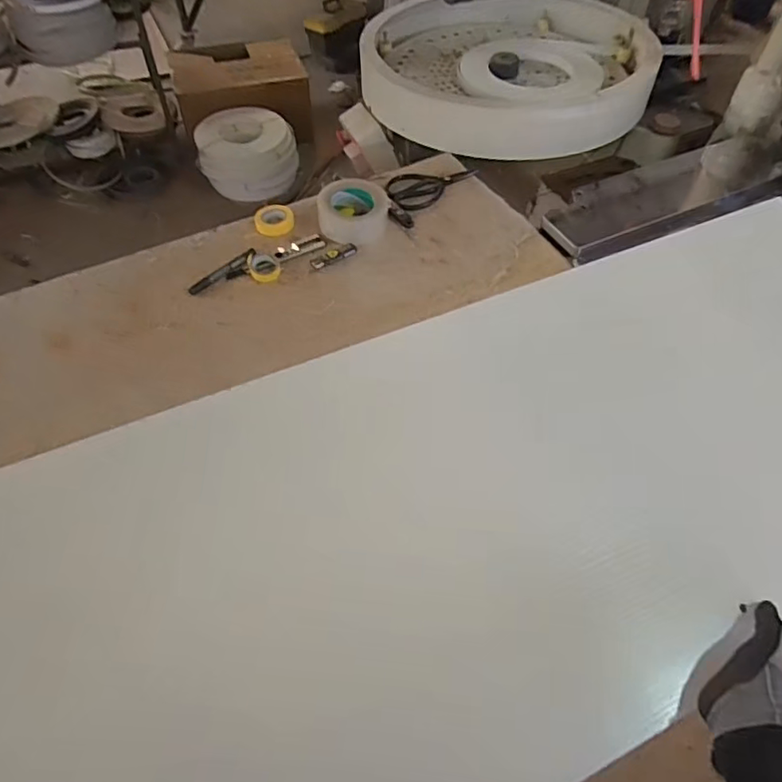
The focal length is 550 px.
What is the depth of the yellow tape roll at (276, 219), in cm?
97.0
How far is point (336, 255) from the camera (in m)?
0.913
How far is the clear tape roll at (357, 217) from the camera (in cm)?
94.8
